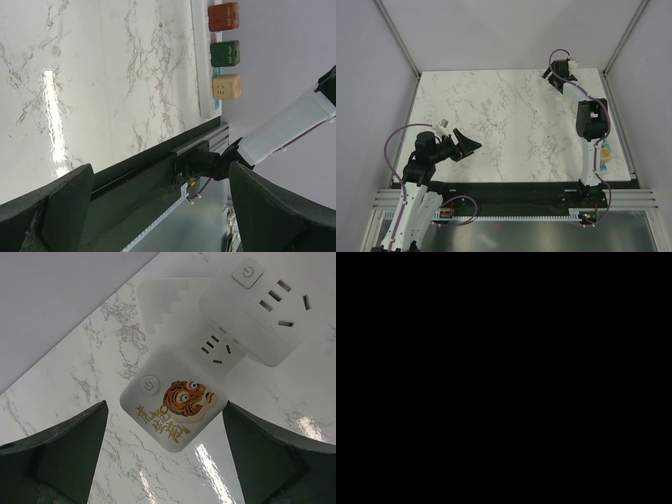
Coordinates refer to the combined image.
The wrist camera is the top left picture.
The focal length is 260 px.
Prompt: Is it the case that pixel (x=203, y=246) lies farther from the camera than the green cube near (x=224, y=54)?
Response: Yes

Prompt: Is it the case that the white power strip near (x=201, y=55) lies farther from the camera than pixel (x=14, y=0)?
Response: Yes

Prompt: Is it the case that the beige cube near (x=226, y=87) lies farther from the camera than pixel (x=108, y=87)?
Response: Yes

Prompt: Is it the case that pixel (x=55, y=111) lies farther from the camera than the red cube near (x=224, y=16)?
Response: No

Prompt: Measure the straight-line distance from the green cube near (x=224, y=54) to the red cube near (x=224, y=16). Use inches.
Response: The direct distance between the green cube near (x=224, y=54) and the red cube near (x=224, y=16) works out to 3.3in.

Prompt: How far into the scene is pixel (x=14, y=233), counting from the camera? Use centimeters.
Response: Relative to the camera, pixel (x=14, y=233) sits at a depth of 6.8cm.

